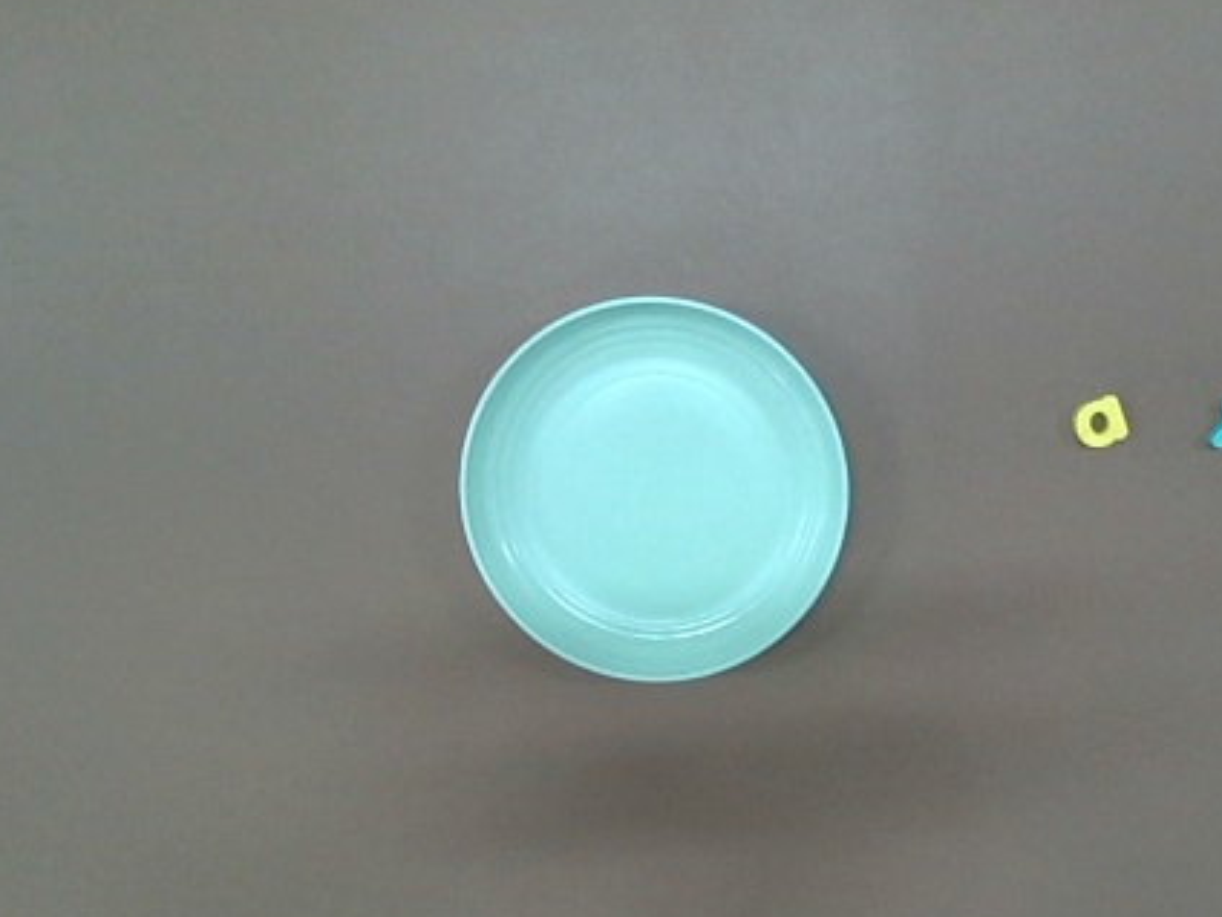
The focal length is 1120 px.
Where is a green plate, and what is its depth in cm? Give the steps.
Pixel: (652, 488)
Edge pixels: (462, 488), (848, 488)
Size in pixels = 848 - 462 = 386 px
Actual size ≈ 19.7 cm
Distance = focal length · actual size / size in pixels = 1120 · 19.7 / 386 = 57.2 cm
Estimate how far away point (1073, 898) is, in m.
0.639
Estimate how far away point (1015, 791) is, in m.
0.627
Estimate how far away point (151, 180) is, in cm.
56.8
